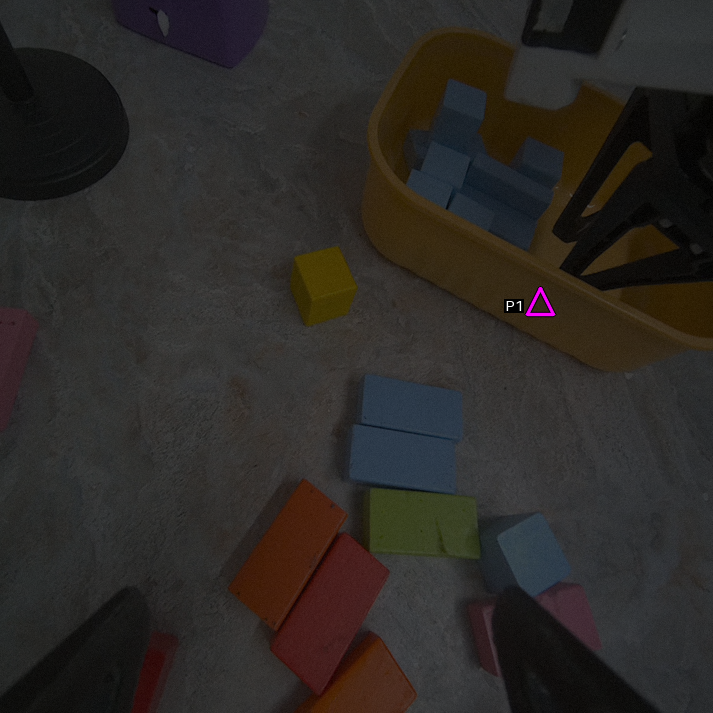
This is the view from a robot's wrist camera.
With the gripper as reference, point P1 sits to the right.
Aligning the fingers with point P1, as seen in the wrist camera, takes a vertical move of 0.7 in up.
